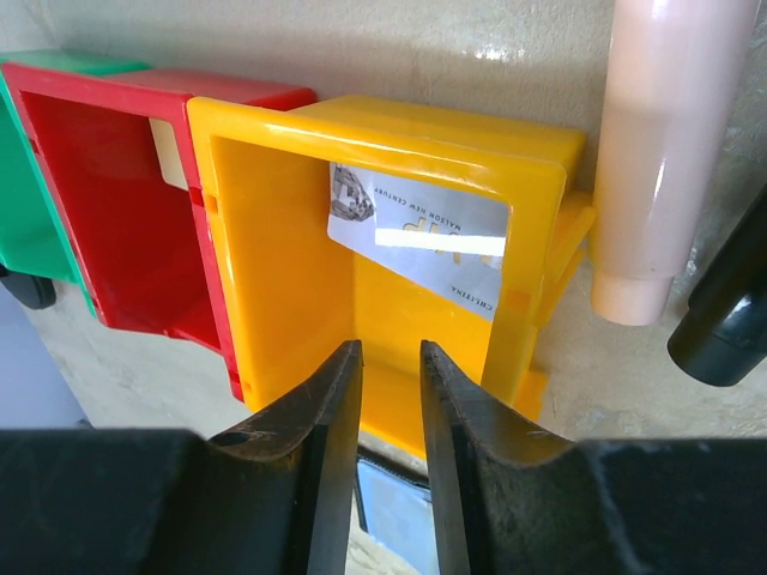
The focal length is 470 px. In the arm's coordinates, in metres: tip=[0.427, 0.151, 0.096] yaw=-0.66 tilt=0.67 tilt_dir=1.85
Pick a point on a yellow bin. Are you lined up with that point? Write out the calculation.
Yellow bin: pixel (302, 292)
Where the gripper would land if lowered vertically: (459, 286)
Gap right in the picture ≈ -0.072 m
Gap up in the picture ≈ -0.017 m
Picture right, in the arm's axes = (cos(yaw), sin(yaw)) = (cos(-0.66), sin(-0.66)) = (0.790, -0.613)
Picture up, in the arm's axes = (-sin(yaw), cos(yaw)) = (0.613, 0.790)
Move = gap right · picture right + gap up · picture up = -0.072 · (0.790, -0.613) + (-0.017) · (0.613, 0.790) = (-0.067, 0.031) m
Target = tip + move = (0.427, 0.151) + (-0.067, 0.031) = (0.360, 0.182) m
Distance to move = √((-0.067)² + 0.031²) = 0.074 m
Lined up (within 0.02 m)? 0.074 ≥ 0.02, so no
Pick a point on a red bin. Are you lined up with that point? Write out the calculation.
Red bin: pixel (137, 228)
Where the gripper would land if lowered vertically: (459, 286)
Gap right in the picture ≈ -0.192 m
Gap up in the picture ≈ -0.007 m, ignoring height (the point only appears above the landing spot because of the viewpoint)
Picture right, in the arm's axes = (cos(yaw), sin(yaw)) = (cos(-0.66), sin(-0.66)) = (0.790, -0.613)
Picture up, in the arm's axes = (-sin(yaw), cos(yaw)) = (0.613, 0.790)
Move = gap right · picture right + gap up · picture up = -0.192 · (0.790, -0.613) + (-0.007) · (0.613, 0.790) = (-0.156, 0.112) m
Target = tip + move = (0.427, 0.151) + (-0.156, 0.112) = (0.271, 0.263) m
Distance to move = √((-0.156)² + 0.112²) = 0.192 m
Lined up (within 0.02 m)? 0.192 ≥ 0.02, so no
